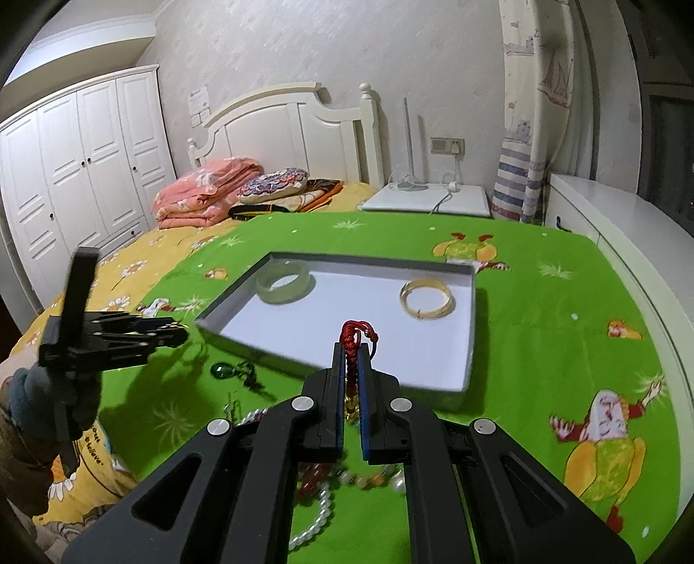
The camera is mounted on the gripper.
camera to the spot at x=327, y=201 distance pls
Around 122.4 cm.
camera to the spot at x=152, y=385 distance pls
Around 23.9 cm.
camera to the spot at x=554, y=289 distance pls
Around 27.3 cm.
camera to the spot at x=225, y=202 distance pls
Around 132.4 cm.
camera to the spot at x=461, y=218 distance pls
Around 48.1 cm.
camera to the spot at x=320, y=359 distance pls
Around 25.2 cm.
